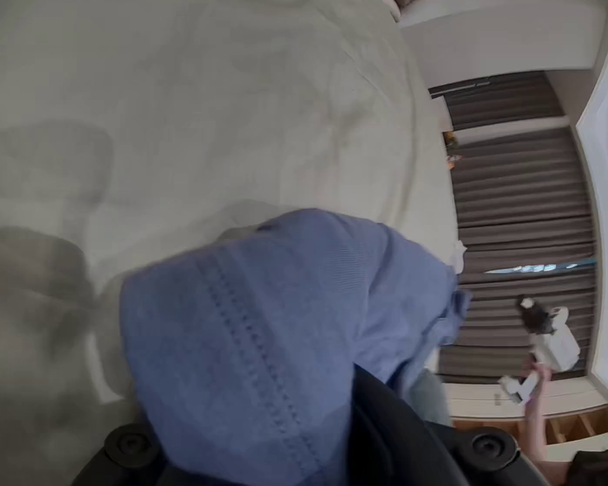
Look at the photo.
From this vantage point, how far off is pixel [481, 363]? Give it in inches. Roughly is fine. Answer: About 96in
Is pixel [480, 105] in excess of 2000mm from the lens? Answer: Yes
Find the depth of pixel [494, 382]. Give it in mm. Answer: About 2250mm
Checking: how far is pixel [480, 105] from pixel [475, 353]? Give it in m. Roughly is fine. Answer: About 3.47m
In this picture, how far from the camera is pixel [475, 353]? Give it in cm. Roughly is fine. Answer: About 253cm
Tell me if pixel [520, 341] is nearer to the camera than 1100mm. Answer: No
